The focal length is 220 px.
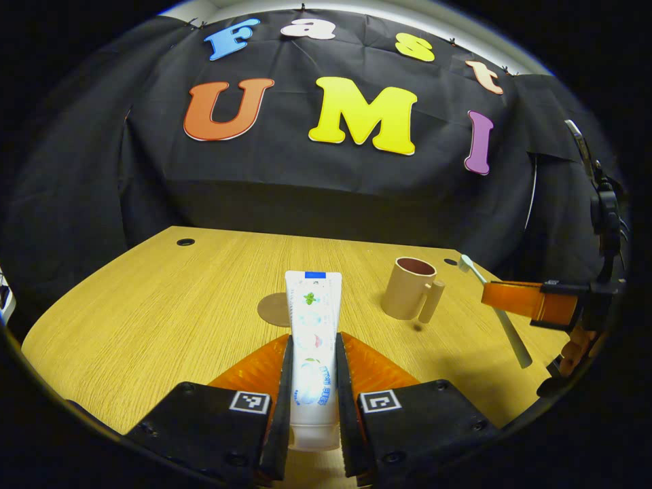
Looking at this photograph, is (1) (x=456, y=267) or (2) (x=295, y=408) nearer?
(2) (x=295, y=408)

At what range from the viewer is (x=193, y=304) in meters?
0.279

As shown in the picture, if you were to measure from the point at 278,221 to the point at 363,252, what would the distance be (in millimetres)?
284

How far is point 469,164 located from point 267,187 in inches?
29.22

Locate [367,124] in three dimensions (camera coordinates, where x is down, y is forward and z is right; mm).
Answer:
(-439, 586, 137)

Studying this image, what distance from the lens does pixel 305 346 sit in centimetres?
12.0

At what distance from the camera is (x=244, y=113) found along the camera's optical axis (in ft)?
1.701

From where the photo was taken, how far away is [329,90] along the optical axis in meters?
0.529

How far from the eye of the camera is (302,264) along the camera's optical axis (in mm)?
498

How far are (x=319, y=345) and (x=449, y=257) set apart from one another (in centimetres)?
73.8

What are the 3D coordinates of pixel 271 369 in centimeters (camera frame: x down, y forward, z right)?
(7.5, 9.3, -2.8)

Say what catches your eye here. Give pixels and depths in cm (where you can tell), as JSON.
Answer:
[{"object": "white toothpaste tube", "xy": [312, 319], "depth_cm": 13.2}, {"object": "toothbrush", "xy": [515, 341]}, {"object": "wooden desktop", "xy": [170, 319], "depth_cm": 23.1}, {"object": "cup", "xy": [411, 288], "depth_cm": 30.3}]

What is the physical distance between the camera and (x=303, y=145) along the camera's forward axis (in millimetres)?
592

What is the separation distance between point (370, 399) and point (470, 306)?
0.451 metres

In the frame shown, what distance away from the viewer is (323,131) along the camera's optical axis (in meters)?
0.586

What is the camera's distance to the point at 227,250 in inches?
19.79

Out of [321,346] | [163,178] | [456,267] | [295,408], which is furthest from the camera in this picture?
[456,267]

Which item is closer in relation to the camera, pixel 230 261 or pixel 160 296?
pixel 160 296
